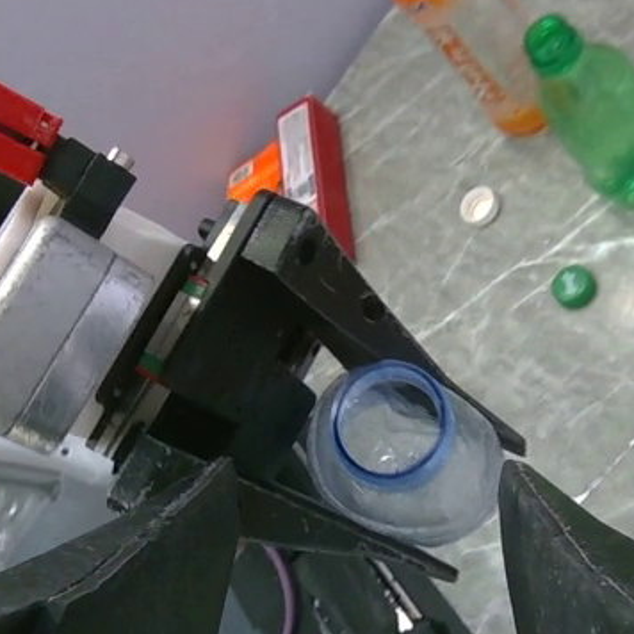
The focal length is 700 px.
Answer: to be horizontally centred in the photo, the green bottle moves left.
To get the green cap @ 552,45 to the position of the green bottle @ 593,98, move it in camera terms 0.028 m right, 0.021 m down and 0.019 m forward.
